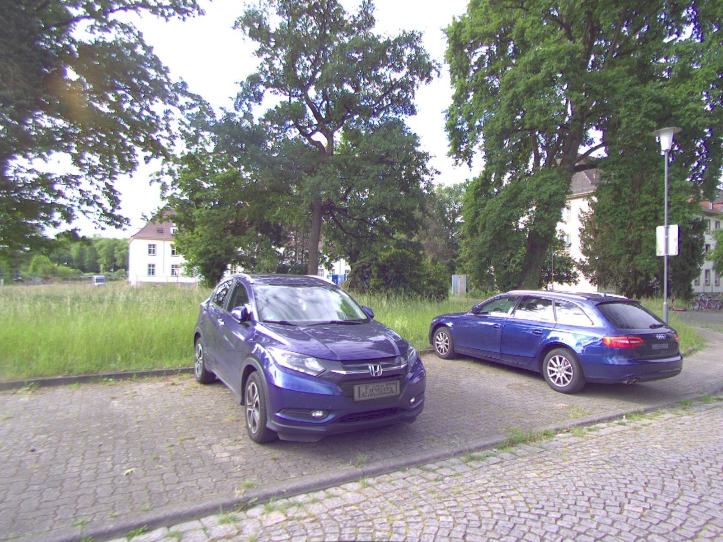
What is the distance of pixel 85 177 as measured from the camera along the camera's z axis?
25.4 meters

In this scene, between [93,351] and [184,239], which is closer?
[93,351]

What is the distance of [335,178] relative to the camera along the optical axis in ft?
68.2

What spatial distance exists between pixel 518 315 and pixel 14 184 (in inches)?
1010

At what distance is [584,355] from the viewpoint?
20.6ft

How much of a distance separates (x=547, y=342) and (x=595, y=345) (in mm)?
930

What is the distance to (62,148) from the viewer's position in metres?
21.9

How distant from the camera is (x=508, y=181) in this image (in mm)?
22968

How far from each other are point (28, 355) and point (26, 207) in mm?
20026

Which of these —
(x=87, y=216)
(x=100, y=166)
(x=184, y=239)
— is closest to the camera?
(x=100, y=166)

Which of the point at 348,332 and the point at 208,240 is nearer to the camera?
the point at 348,332

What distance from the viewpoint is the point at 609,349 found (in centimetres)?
603

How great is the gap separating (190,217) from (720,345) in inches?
1802

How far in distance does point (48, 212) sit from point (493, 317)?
24.0 meters

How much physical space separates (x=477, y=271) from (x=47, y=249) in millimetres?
24539

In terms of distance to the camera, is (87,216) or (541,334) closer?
(541,334)

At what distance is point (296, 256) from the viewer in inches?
1836

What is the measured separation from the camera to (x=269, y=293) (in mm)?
7543

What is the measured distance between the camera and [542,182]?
20945mm

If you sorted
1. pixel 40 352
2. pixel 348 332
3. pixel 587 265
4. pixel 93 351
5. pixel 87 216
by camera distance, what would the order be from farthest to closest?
1. pixel 587 265
2. pixel 87 216
3. pixel 93 351
4. pixel 40 352
5. pixel 348 332

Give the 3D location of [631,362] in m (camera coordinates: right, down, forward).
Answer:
(3.57, 1.17, 5.87)

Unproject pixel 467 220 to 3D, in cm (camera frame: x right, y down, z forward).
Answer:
(707, -322, 2953)

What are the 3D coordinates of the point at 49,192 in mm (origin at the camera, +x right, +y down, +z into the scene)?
(-17253, -4178, 24589)
